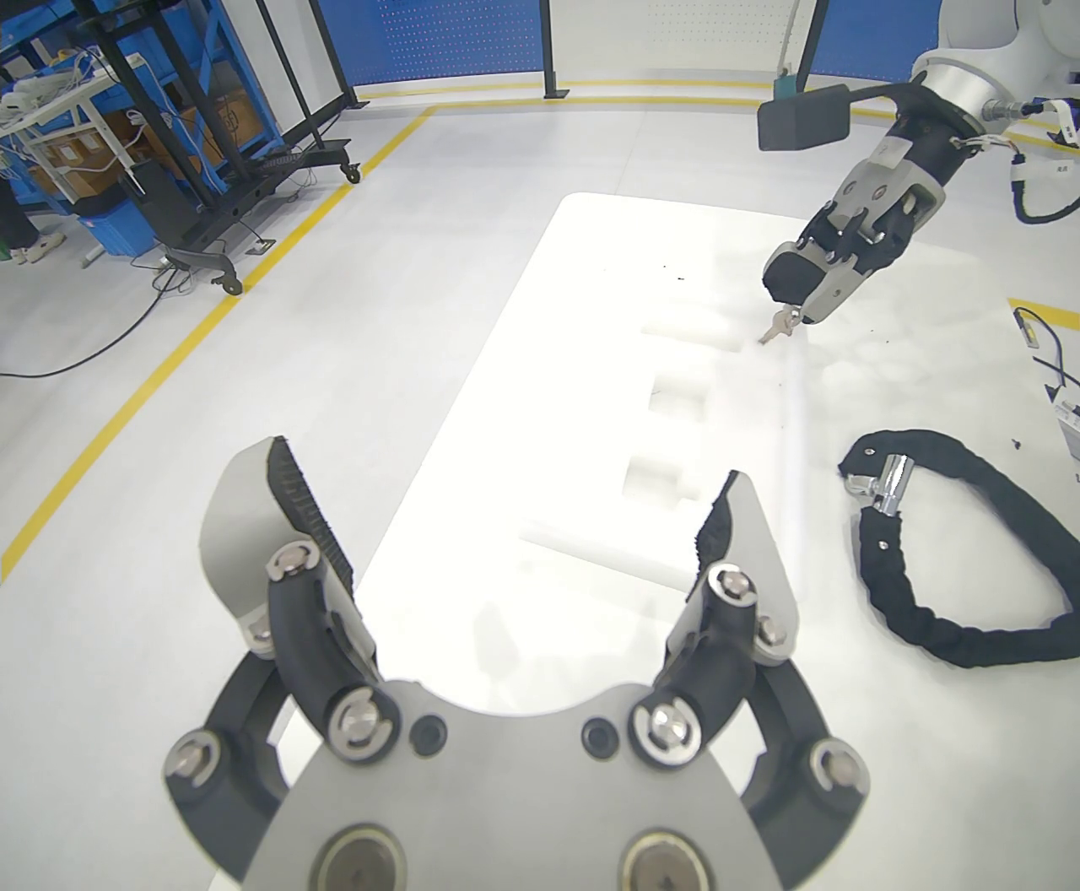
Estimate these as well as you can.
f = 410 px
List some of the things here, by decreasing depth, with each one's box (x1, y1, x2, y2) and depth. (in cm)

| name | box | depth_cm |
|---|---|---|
| cardboard box | [143, 89, 263, 176] | 215.6 |
| blue metal shelf | [4, 0, 284, 213] | 194.7 |
| blue plastic bin | [79, 199, 155, 257] | 194.7 |
| black rolling stand | [72, 0, 361, 294] | 164.9 |

